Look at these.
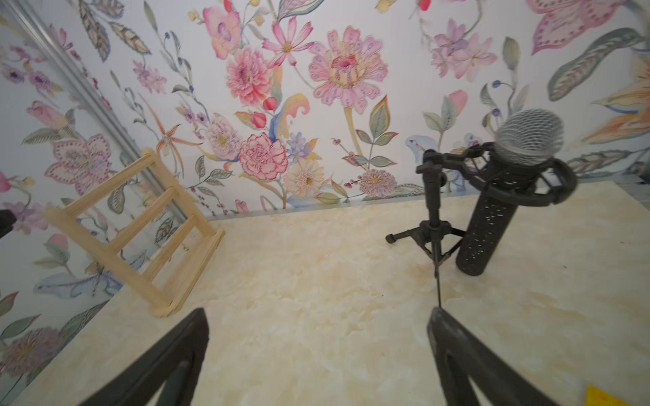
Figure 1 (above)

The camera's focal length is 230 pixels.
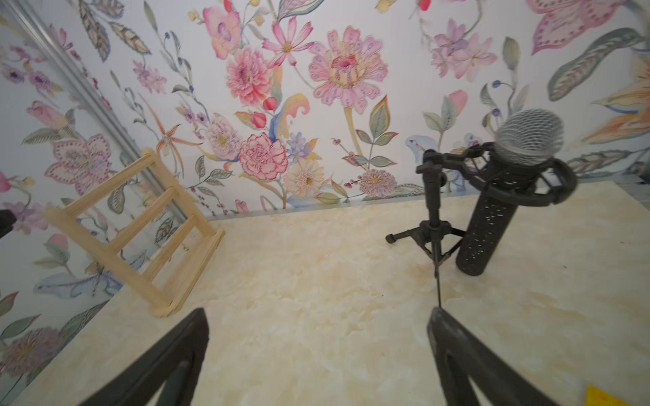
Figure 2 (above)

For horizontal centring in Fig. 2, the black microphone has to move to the left.
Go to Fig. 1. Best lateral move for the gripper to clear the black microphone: left.
